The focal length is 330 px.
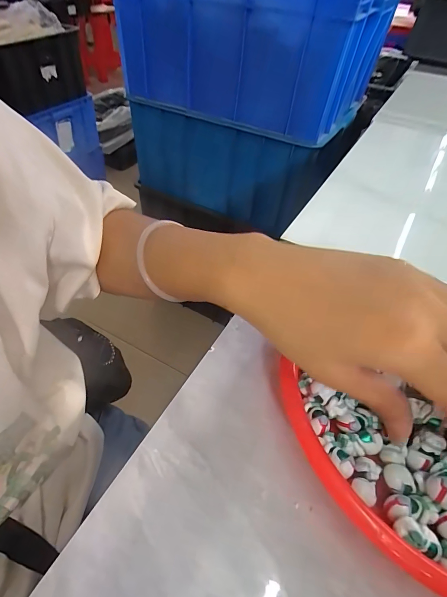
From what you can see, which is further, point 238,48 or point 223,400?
point 238,48

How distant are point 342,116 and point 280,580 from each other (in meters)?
1.01

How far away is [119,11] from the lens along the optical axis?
0.75 metres

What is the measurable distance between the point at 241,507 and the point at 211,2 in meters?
0.83

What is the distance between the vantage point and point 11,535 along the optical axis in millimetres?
202

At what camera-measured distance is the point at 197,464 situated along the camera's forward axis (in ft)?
0.58

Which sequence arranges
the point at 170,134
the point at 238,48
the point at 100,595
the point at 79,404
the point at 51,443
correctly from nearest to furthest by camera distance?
the point at 100,595
the point at 51,443
the point at 79,404
the point at 238,48
the point at 170,134

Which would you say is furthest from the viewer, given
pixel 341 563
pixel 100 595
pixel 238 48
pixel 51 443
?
pixel 238 48

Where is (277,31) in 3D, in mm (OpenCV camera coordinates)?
(95, -505, 706)

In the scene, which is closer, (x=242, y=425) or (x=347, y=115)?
(x=242, y=425)

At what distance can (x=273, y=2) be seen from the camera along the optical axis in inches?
25.78

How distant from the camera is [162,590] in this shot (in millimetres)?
136

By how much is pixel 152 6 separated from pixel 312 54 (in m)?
0.34

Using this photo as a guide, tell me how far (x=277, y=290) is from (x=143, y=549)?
0.15 m

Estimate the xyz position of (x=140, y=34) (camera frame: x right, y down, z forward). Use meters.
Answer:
(-0.187, -0.559, 0.754)

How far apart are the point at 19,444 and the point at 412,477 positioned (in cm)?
24.6

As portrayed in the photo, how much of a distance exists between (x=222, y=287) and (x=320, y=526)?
13.6 cm

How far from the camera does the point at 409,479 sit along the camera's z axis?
0.562ft

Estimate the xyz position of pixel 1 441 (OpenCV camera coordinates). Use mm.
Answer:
(-147, 95, 190)

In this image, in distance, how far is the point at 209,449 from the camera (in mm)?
184

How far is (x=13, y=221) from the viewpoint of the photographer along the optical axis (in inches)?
7.35

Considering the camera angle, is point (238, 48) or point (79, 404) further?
point (238, 48)

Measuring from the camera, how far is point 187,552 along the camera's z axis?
147 millimetres
